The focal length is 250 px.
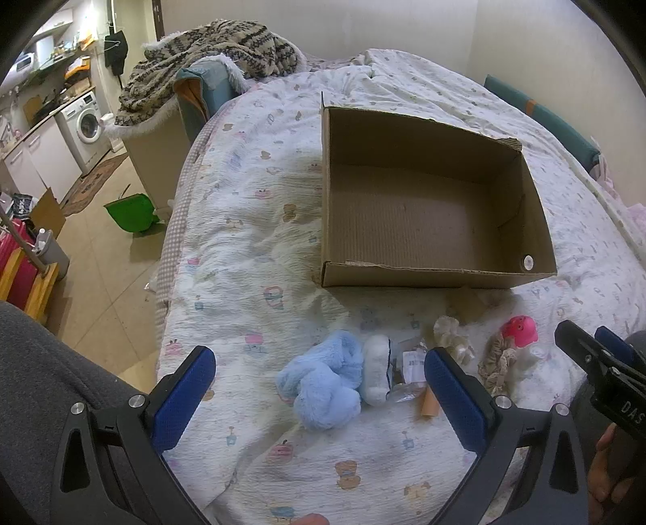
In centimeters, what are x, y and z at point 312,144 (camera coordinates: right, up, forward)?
(-1.5, 26.1, 45.1)

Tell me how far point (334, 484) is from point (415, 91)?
4.122ft

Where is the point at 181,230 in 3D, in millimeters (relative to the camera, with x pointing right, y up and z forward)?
(-206, 65, 324)

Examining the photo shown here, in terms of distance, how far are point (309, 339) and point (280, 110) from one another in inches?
19.55

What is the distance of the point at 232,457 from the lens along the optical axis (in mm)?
160

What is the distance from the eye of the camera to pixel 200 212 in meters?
0.312

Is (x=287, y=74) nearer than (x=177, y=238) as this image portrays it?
No

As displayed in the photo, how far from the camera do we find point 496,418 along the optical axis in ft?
0.176

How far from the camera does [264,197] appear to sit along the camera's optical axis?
0.340m

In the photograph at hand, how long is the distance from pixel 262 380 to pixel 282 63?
1082 millimetres

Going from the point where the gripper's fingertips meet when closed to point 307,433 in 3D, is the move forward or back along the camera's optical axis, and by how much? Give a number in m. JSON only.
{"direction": "forward", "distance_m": 0.047}

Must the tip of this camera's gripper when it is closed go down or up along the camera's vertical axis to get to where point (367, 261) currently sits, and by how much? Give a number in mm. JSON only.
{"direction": "up", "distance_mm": 51}

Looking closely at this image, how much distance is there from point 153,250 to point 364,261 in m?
1.019

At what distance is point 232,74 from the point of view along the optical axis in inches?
18.36

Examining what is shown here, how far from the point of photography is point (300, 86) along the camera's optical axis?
68.3cm

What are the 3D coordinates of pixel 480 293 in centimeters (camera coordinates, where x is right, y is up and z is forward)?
(20.6, -2.4, 27.1)

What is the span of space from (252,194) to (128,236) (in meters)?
1.077

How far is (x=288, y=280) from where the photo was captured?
0.266m

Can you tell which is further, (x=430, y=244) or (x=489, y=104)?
(x=489, y=104)

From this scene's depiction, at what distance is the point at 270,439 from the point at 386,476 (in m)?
0.105

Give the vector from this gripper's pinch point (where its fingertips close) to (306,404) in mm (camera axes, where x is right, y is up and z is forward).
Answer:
(-9, -49, 14)

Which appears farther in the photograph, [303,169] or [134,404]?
[303,169]

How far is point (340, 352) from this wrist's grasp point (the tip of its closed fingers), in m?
0.071

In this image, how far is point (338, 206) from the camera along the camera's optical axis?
1.020ft

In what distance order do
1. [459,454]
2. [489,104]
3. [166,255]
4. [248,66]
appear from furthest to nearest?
[489,104] > [248,66] > [166,255] > [459,454]

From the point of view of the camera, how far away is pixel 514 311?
0.811 ft

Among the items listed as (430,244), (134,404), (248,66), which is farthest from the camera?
(248,66)
